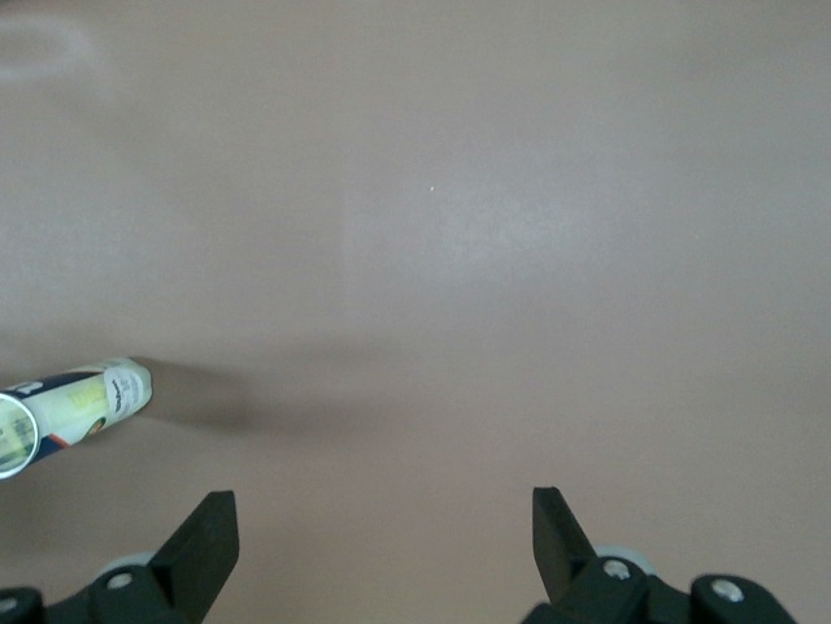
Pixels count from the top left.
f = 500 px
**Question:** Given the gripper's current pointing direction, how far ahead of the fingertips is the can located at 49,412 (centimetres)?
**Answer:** 27.7 centimetres or so.

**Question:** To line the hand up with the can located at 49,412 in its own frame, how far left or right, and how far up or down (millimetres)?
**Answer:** The gripper should go 315 millimetres to the left and 60 millimetres down.

